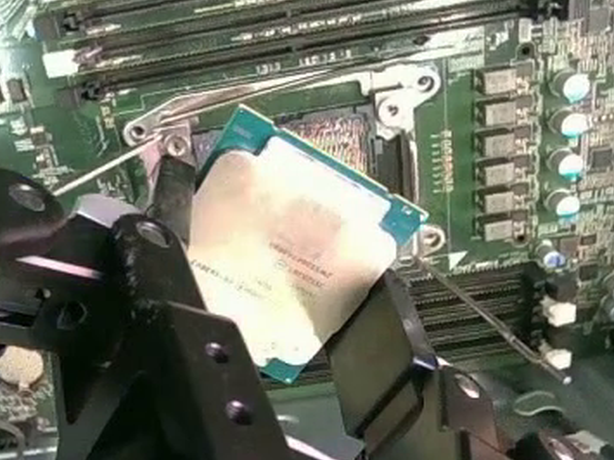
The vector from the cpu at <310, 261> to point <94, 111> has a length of 5 inches.
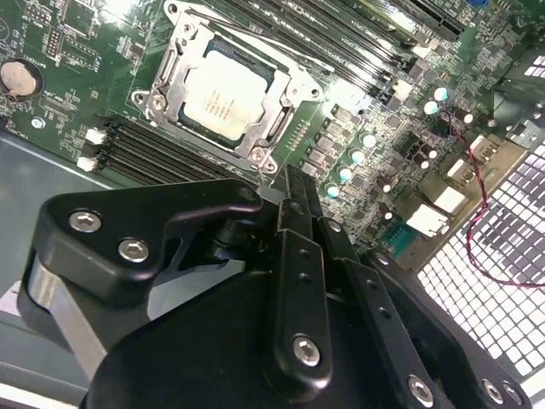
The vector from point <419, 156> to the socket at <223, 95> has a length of 5 inches.
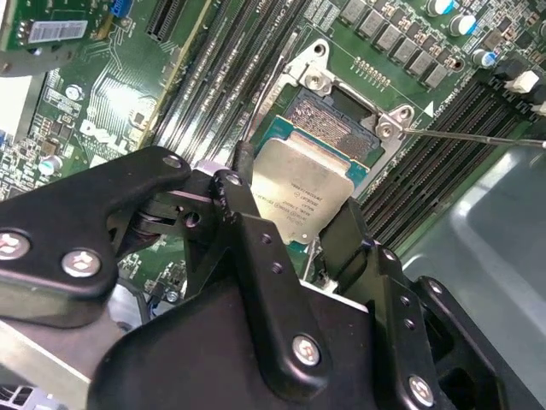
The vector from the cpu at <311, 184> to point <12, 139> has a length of 7 inches.
